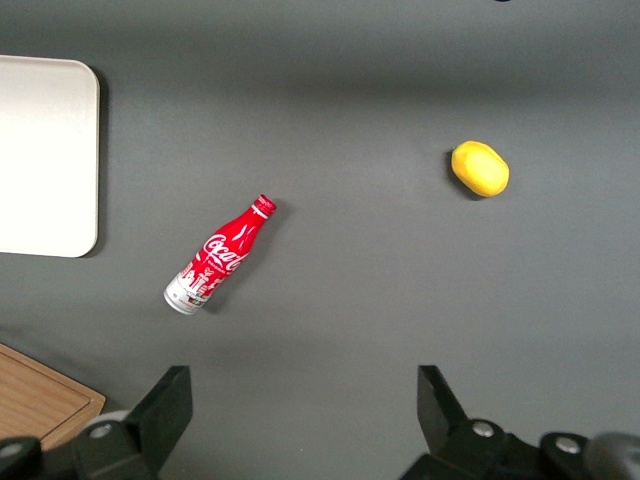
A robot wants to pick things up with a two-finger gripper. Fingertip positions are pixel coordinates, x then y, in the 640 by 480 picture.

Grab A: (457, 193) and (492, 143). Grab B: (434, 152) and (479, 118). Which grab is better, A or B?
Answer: A

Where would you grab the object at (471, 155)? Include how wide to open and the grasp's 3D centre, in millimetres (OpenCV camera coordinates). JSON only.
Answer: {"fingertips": [[458, 191], [494, 147]], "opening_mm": 76, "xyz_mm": [206, -96, 521]}

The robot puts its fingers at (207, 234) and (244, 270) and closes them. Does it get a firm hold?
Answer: Yes

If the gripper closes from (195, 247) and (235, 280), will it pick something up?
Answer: Yes

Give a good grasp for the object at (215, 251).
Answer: [[206, 234], [245, 270]]

